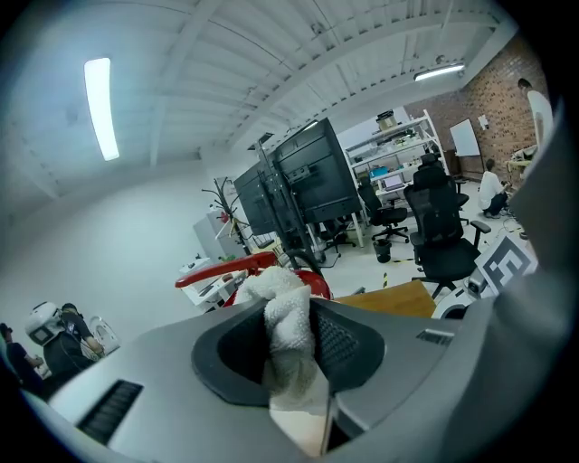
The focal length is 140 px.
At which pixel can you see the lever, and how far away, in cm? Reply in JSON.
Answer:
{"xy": [223, 268], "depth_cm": 12.5}

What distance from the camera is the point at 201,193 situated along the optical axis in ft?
7.376

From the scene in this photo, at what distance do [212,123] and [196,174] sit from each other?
37.90 inches

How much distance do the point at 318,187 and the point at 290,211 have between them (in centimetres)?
27.7

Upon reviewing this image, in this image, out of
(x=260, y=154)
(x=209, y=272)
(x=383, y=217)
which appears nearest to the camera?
(x=209, y=272)

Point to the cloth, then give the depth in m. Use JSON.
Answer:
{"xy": [291, 325], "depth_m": 0.074}

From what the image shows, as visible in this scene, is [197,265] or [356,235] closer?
[197,265]

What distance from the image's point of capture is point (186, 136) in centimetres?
174.2

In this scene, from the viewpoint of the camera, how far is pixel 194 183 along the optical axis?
7.159 ft

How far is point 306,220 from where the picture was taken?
112.7 centimetres

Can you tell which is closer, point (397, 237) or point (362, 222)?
point (397, 237)

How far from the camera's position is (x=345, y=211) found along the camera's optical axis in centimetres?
92.2

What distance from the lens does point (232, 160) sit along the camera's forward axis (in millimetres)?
2718

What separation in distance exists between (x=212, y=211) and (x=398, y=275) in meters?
2.628

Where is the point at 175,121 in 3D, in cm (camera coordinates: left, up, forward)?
(152.9, 146.3, 130.0)

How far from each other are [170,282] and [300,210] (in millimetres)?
2153

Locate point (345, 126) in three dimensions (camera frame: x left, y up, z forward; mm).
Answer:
(-1603, 2673, 2985)

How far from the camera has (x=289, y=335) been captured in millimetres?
71

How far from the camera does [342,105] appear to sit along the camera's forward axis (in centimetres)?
233.8
